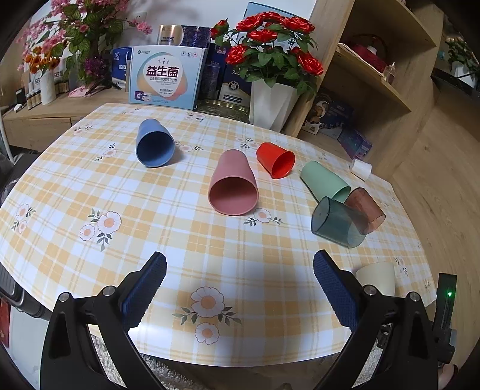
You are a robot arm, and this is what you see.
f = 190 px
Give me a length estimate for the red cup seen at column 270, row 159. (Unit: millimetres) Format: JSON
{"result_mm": 83}
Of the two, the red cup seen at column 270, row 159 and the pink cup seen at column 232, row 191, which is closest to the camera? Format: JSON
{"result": "pink cup"}
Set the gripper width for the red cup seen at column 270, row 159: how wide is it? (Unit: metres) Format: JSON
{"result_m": 0.058}
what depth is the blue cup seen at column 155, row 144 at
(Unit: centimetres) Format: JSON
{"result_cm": 32.5}
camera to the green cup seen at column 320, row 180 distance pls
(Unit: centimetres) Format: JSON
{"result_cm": 34.2}
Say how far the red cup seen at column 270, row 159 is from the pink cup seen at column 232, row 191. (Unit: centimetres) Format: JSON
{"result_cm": 11.0}
